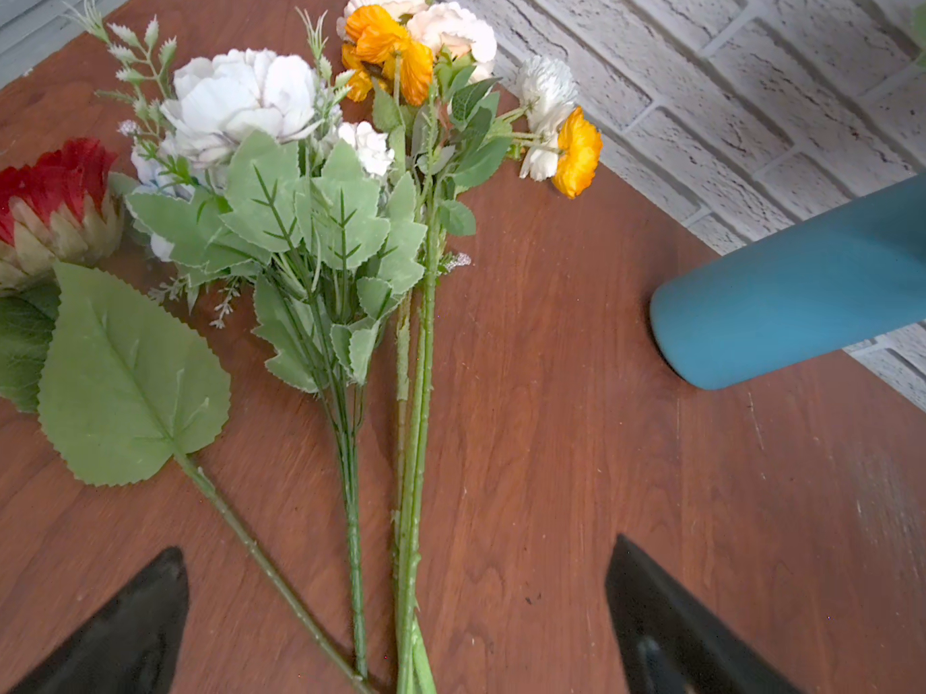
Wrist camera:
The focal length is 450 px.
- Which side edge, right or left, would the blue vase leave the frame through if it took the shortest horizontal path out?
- right
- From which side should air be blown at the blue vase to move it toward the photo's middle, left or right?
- right
